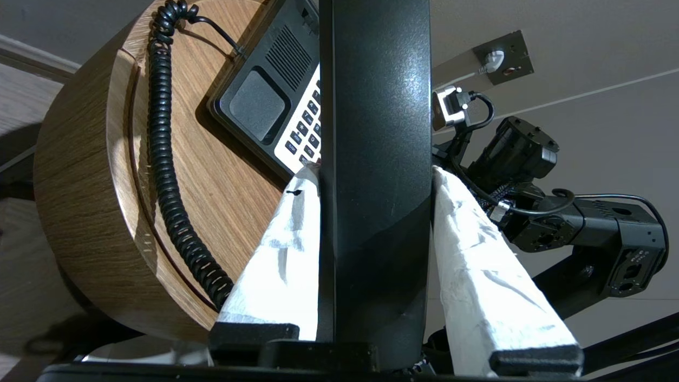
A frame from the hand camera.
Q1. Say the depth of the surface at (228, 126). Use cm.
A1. 31.2

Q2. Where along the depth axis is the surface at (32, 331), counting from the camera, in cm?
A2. 63.4

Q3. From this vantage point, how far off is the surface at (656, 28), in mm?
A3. 663

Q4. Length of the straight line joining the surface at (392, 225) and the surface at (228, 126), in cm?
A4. 23.2

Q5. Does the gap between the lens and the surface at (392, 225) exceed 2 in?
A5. Yep.

